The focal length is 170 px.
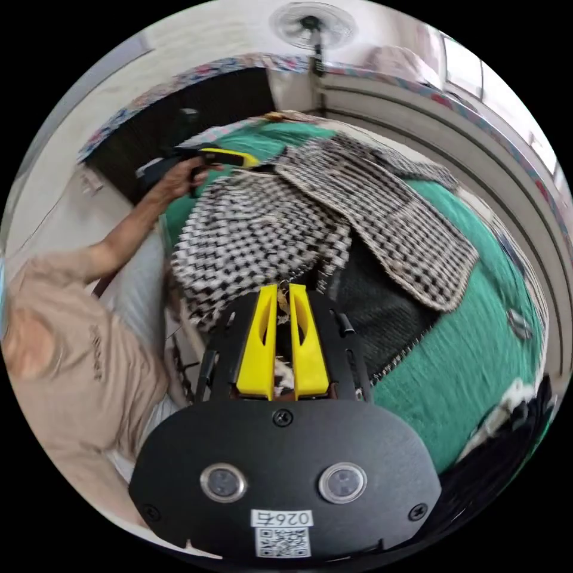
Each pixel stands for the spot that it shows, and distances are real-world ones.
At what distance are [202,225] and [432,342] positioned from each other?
0.50 metres

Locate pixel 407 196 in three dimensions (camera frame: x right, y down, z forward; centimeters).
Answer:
(29.3, -23.3, 30.9)

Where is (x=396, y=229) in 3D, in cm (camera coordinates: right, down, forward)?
(21.8, -12.5, 28.3)

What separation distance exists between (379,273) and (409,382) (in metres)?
0.19

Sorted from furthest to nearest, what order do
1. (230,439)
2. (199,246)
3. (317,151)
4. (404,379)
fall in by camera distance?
(317,151)
(199,246)
(404,379)
(230,439)

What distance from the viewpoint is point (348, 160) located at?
36.6 centimetres

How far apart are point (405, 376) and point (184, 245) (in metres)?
0.45

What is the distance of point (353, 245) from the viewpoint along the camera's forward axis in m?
0.29

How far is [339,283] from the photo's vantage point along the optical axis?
0.881ft

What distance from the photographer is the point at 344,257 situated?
26.4 centimetres

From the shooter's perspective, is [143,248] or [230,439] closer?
[230,439]

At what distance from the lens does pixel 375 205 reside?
0.32 m

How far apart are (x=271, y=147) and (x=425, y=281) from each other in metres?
0.70

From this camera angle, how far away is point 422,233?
27.3 centimetres

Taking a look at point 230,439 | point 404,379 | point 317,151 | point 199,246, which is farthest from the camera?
point 317,151

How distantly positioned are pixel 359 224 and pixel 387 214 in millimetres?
78

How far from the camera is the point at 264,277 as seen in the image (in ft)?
0.91

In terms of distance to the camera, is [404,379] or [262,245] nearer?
[404,379]

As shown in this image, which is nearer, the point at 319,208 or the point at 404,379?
the point at 404,379

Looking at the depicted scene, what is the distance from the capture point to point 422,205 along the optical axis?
0.971 feet

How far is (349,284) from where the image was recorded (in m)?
0.27

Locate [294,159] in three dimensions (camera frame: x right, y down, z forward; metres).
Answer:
(0.019, -0.387, 0.405)

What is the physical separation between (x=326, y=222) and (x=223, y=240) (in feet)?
0.68
